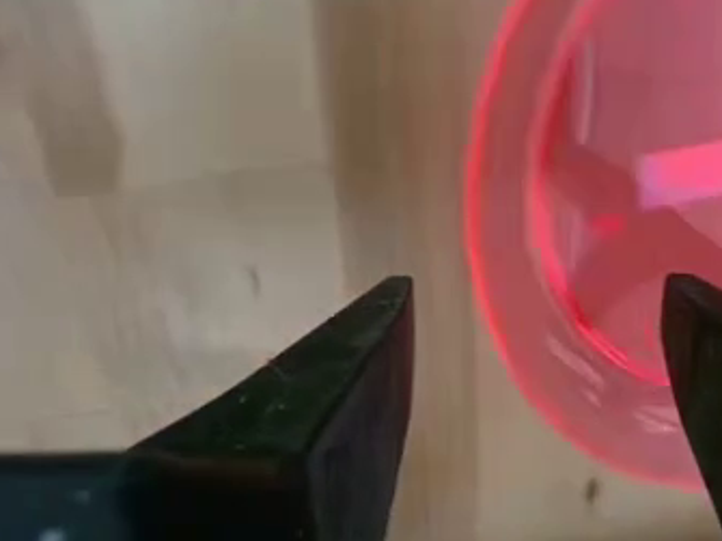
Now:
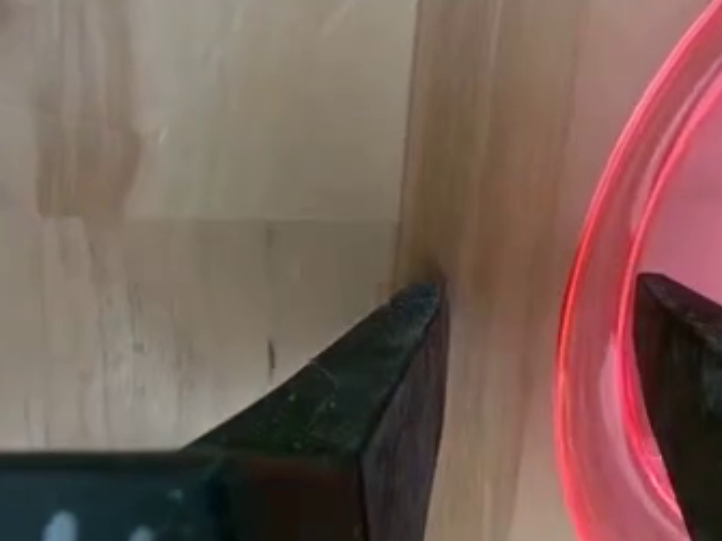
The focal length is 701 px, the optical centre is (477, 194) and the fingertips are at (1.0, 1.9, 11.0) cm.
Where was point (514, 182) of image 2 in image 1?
[420, 110]
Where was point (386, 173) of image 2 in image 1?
[308, 123]
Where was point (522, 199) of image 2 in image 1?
[430, 122]
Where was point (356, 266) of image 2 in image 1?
[301, 197]
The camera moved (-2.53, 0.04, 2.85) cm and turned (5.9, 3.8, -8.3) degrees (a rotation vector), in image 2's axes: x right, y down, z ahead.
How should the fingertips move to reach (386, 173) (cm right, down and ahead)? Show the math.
In image 1: (308, 123)
Lens distortion: small
Without the rotation = (308, 123) rotated by (-5.9, -3.8, 8.3) degrees = (266, 167)
Parallax in x = 266 − 386 = -120 px
Pixels from centre = 266 − 477 = -211 px
Depth = (focal length × move right − pixels from centre × move ahead) / parallax = (701 × (-2.53) − (-211) × 2.85) / (-120) = (-1773.53 − (-601.35)) / (-120) = -1172.18 / (-120) = 9.8 cm
Right of the camera = (x − centre x) × depth / focal length = (386 − 477) × 9.8 / 701 = -1.3 cm
Down from the camera = (y − centre y) × depth / focal length = (173 − 194) × 9.8 / 701 = -0.3 cm
From the fingertips = (right, down, depth) − fingertips = (-1.3, -0.3, 9.8) − (1.0, 1.9, 11.0) = (-2.3, -2.2, -1.2) cm
Between the fingers? no
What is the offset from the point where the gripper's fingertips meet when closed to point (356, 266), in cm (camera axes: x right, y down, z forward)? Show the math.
In image 1: (301, 197)
Lens distortion: small
Without the rotation = (301, 197) rotated by (-5.9, -3.8, 8.3) degrees = (246, 240)
Parallax in x = 246 − 356 = -110 px
Pixels from centre = 246 − 477 = -231 px
Depth = (focal length × move right − pixels from centre × move ahead) / parallax = (701 × (-2.53) − (-231) × 2.85) / (-110) = (-1773.53 − (-658.35)) / (-110) = -1115.18 / (-110) = 10.1 cm
Right of the camera = (x − centre x) × depth / focal length = (356 − 477) × 10.1 / 701 = -1.7 cm
Down from the camera = (y − centre y) × depth / focal length = (266 − 194) × 10.1 / 701 = 1.0 cm
From the fingertips = (right, down, depth) − fingertips = (-1.7, 1.0, 10.1) − (1.0, 1.9, 11.0) = (-2.7, -0.9, -0.9) cm
Between the fingers? maybe
